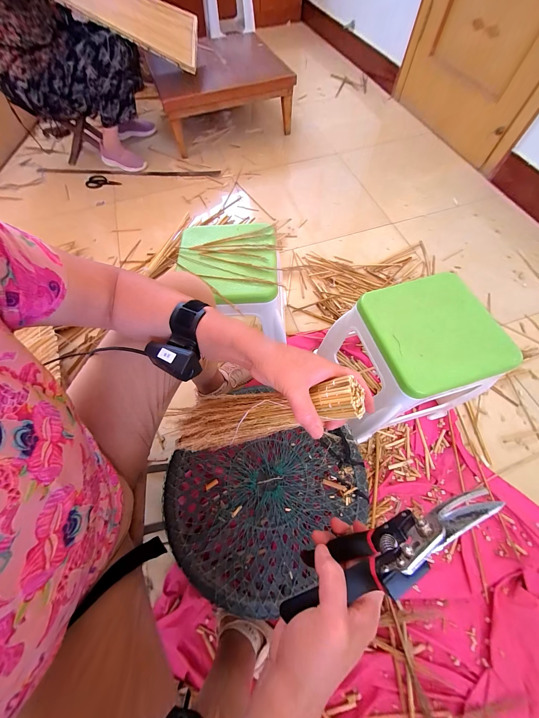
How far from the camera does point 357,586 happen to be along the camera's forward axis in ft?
0.665

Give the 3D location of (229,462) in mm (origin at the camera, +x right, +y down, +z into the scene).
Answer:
(-78, 204, 477)

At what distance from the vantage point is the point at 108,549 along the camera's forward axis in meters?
0.334

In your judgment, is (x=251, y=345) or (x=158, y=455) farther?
(x=158, y=455)

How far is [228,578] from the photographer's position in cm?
39.5

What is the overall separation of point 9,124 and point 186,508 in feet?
7.323

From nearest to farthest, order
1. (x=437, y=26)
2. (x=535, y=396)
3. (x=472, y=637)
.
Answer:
(x=472, y=637) → (x=535, y=396) → (x=437, y=26)

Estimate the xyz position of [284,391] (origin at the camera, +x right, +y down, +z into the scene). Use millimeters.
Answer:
(15, 32, 237)

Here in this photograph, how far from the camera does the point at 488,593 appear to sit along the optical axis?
55.4cm

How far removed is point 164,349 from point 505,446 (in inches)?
36.84

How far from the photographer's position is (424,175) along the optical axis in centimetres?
136.6

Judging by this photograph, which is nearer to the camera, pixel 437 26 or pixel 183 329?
pixel 183 329

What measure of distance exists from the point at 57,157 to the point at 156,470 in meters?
1.976

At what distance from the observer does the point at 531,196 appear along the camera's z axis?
108.9 cm

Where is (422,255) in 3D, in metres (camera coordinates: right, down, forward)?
(0.634, -0.429, 1.004)

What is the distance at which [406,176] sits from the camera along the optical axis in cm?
143.2

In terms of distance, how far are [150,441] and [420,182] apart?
182.6 centimetres

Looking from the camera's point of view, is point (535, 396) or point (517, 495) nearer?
point (517, 495)

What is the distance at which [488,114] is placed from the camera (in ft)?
3.717

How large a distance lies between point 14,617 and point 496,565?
2.883 ft

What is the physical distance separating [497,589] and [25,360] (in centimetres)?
96.5

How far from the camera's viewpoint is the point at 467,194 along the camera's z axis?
120.0cm

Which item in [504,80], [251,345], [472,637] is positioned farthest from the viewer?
[504,80]
